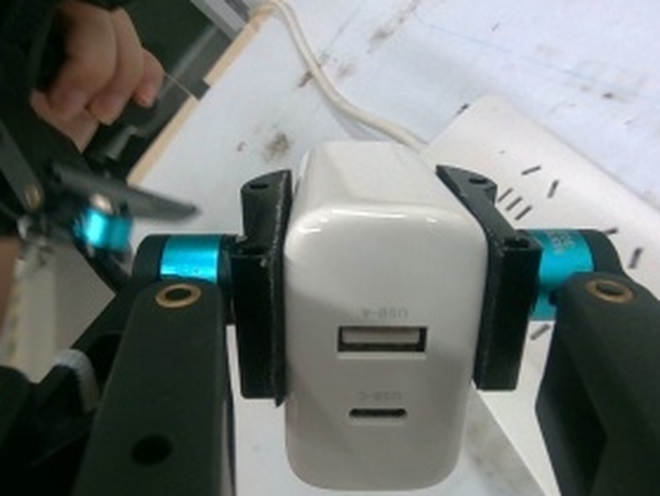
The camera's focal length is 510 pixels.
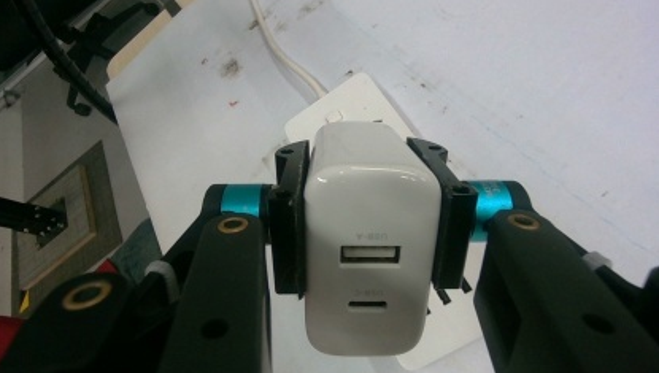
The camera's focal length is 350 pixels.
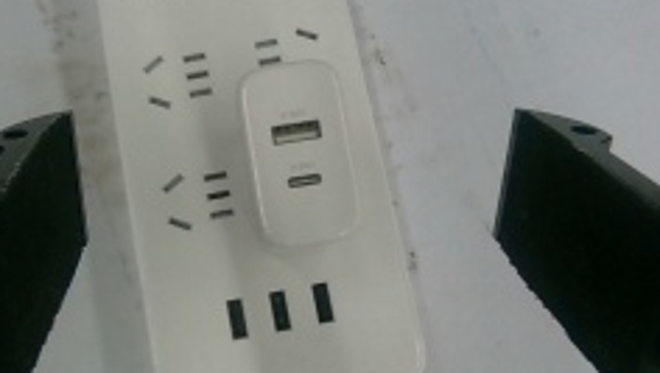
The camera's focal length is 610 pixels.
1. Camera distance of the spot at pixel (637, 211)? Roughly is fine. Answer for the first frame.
176 mm
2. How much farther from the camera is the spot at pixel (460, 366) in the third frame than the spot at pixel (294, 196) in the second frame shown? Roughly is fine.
145 mm
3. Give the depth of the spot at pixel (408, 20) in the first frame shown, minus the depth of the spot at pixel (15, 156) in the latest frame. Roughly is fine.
270 mm
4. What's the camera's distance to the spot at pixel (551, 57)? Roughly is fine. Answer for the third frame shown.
247 mm
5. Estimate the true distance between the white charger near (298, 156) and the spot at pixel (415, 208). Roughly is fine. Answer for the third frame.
90 mm
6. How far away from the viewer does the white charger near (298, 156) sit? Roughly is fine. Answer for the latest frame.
154 mm
